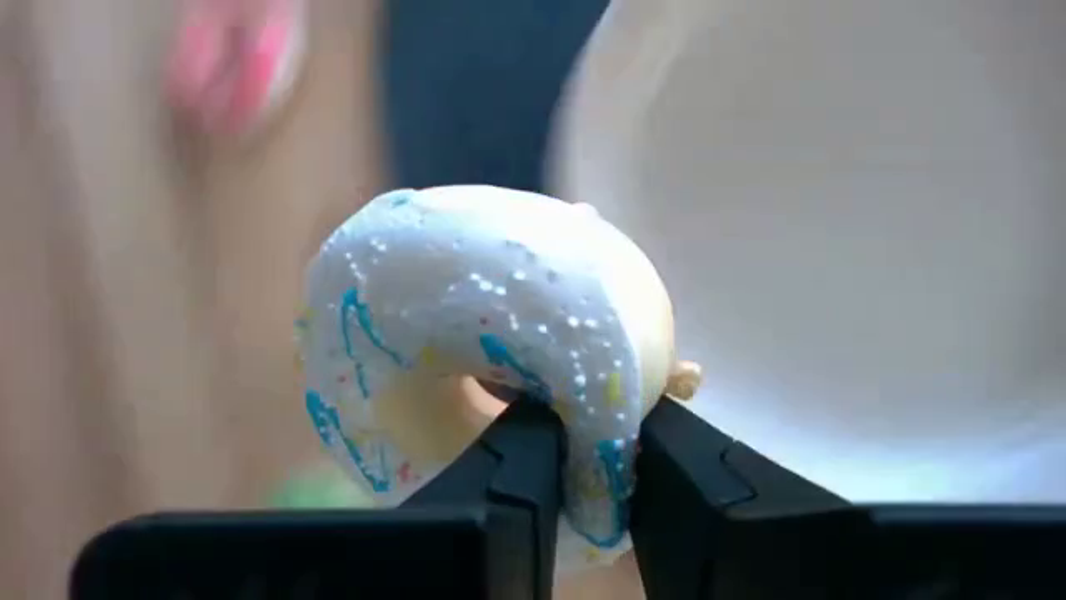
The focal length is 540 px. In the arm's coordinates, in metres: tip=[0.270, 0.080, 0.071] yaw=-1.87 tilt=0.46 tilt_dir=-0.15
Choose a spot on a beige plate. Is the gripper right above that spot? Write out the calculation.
Beige plate: pixel (833, 250)
Where the gripper would land: (592, 394)
Gap right in the image: about 0.084 m
Gap up in the image: about 0.044 m
Image right, in the arm's axes = (cos(yaw), sin(yaw)) = (cos(-1.87), sin(-1.87)) = (-0.295, -0.956)
Image up, in the arm's axes = (-sin(yaw), cos(yaw)) = (0.956, -0.295)
Move = gap right * image right + gap up * image up = 0.084 * (-0.295, -0.956) + 0.044 * (0.956, -0.295) = (0.017, -0.093) m
Target = tip + move = (0.270, 0.080) + (0.017, -0.093) = (0.287, -0.013) m
Length of the move = sqrt(0.017^2 + (-0.093)^2) = 0.095 m
Lined up (within 0.02 m)? 0.095 >= 0.02, so no
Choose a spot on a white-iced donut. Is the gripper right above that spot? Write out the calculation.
White-iced donut: pixel (483, 334)
Where the gripper would land: (592, 394)
Gap right in the image: about -0.018 m
Gap up in the image: about 0.011 m
Image right, in the arm's axes = (cos(yaw), sin(yaw)) = (cos(-1.87), sin(-1.87)) = (-0.295, -0.956)
Image up, in the arm's axes = (-sin(yaw), cos(yaw)) = (0.956, -0.295)
Move = gap right * image right + gap up * image up = -0.018 * (-0.295, -0.956) + 0.011 * (0.956, -0.295) = (0.016, 0.014) m
Target = tip + move = (0.270, 0.080) + (0.016, 0.014) = (0.286, 0.094) m
Length of the move = sqrt(0.016^2 + 0.014^2) = 0.021 m
Lined up (within 0.02 m)? 0.021 >= 0.02, so no
